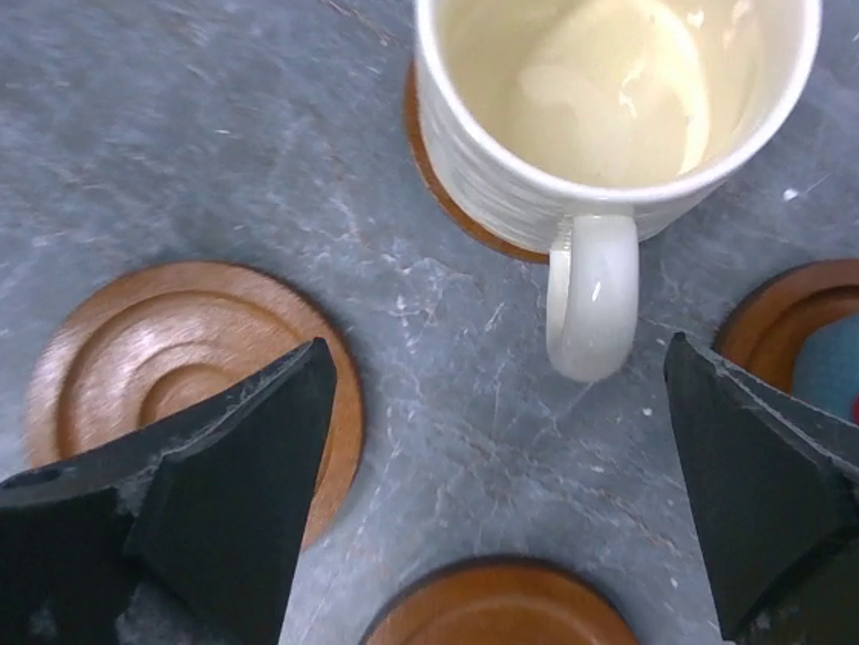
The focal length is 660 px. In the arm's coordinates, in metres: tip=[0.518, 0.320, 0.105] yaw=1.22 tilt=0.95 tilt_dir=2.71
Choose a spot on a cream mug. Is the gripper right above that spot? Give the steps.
Cream mug: pixel (548, 48)
Going straight down, the gripper lands at: (476, 340)
Error right in the image ≈ 0.023 m
Error up in the image ≈ 0.098 m
Image right, in the arm's axes = (cos(yaw), sin(yaw)) = (cos(1.22), sin(1.22)) = (0.344, 0.939)
Image up, in the arm's axes = (-sin(yaw), cos(yaw)) = (-0.939, 0.344)
Move = error right · image right + error up · image up = 0.023 · (0.344, 0.939) + 0.098 · (-0.939, 0.344) = (-0.084, 0.055) m
Goal = tip + move = (0.518, 0.320) + (-0.084, 0.055) = (0.434, 0.375) m
Length of the move = √((-0.084)² + 0.055²) = 0.100 m
Lined up (within 0.02 m)? 0.100 ≥ 0.02, so no
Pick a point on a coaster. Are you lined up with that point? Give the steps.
Coaster: pixel (187, 324)
Going straight down, the gripper lands at: (476, 340)
Error right in the image ≈ -0.097 m
Error up in the image ≈ 0.006 m
Image right, in the arm's axes = (cos(yaw), sin(yaw)) = (cos(1.22), sin(1.22)) = (0.344, 0.939)
Image up, in the arm's axes = (-sin(yaw), cos(yaw)) = (-0.939, 0.344)
Move = error right · image right + error up · image up = -0.097 · (0.344, 0.939) + 0.006 · (-0.939, 0.344) = (-0.039, -0.089) m
Goal = tip + move = (0.518, 0.320) + (-0.039, -0.089) = (0.479, 0.231) m
Length of the move = √((-0.039)² + (-0.089)²) = 0.097 m
Lined up (within 0.02 m)? 0.097 ≥ 0.02, so no
